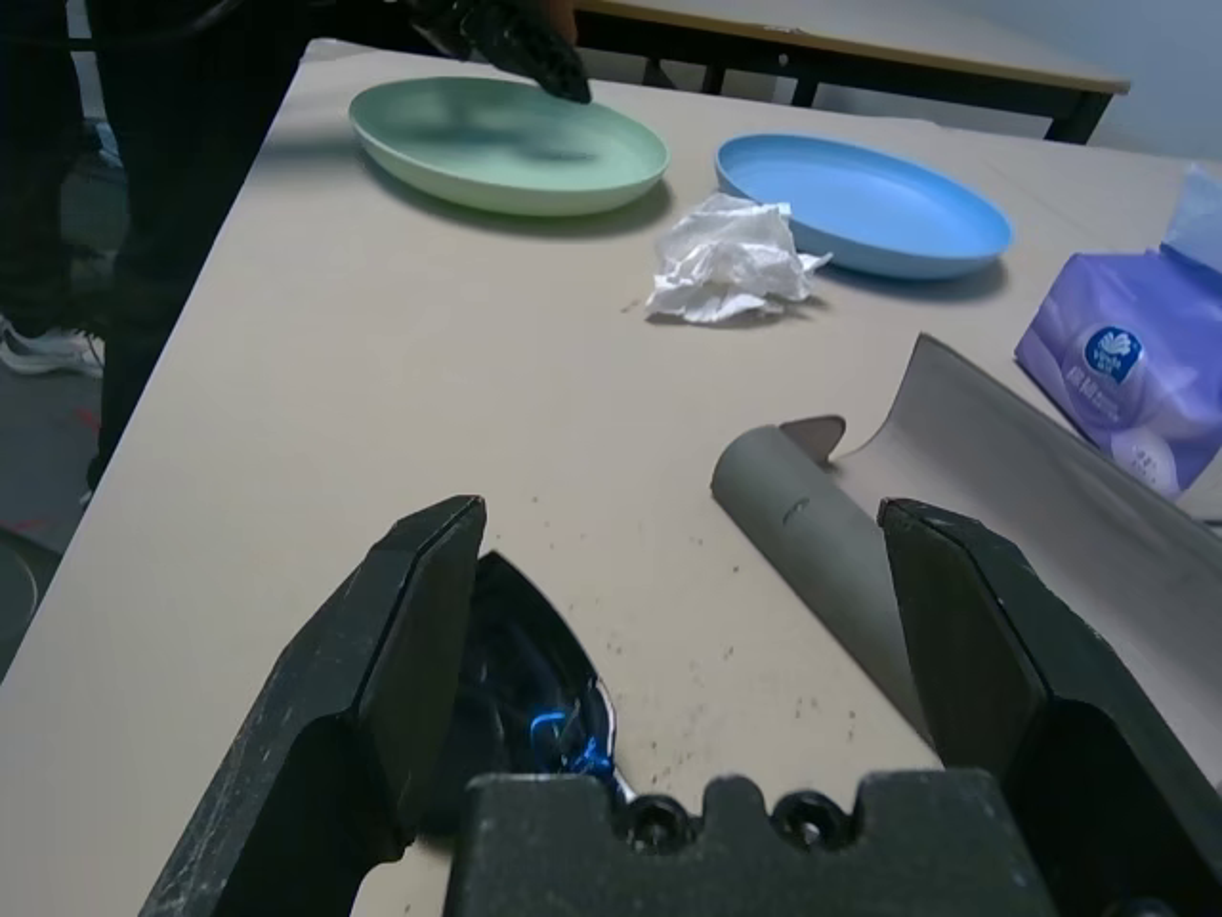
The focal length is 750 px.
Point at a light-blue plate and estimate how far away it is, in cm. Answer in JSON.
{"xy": [888, 218], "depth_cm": 49.6}
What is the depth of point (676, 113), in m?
0.619
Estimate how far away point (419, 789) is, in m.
0.090
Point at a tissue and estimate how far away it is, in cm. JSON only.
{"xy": [732, 262], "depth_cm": 34.9}
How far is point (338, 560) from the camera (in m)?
0.206
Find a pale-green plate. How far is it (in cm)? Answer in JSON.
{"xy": [489, 144], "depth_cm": 47.7}
